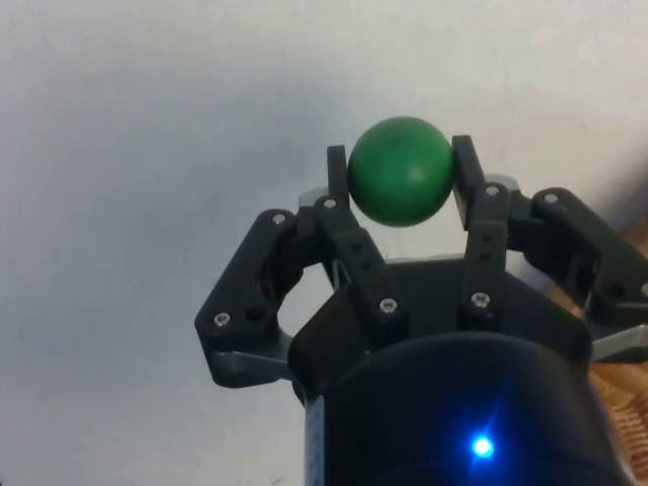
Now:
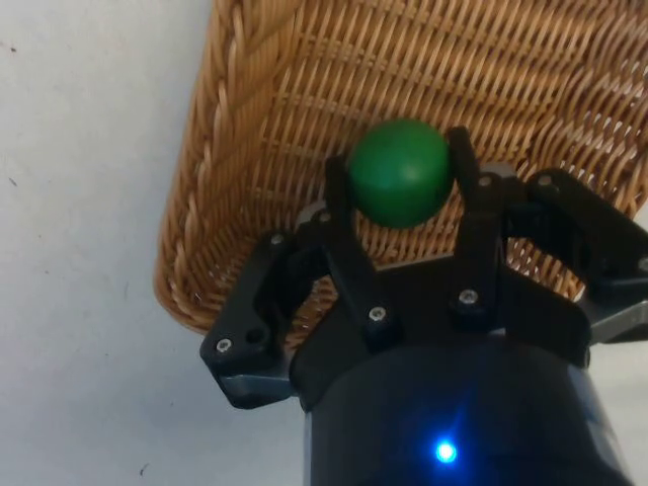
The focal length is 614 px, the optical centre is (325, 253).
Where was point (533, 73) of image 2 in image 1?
out of view
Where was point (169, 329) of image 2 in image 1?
hidden
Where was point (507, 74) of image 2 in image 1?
out of view
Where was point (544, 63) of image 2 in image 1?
out of view
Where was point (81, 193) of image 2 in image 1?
hidden
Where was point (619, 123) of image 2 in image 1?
out of view
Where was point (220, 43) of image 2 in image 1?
out of view
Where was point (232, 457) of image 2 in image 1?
out of view
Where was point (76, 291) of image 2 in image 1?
hidden
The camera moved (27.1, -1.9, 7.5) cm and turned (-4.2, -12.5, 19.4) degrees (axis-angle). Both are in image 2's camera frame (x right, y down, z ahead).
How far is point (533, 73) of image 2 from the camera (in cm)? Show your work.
In image 1: out of view, so can't triangulate
Estimated depth ≈ 28.9 cm
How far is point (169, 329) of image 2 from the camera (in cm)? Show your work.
In image 1: hidden, so can't triangulate
Estimated depth ≈ 37.5 cm
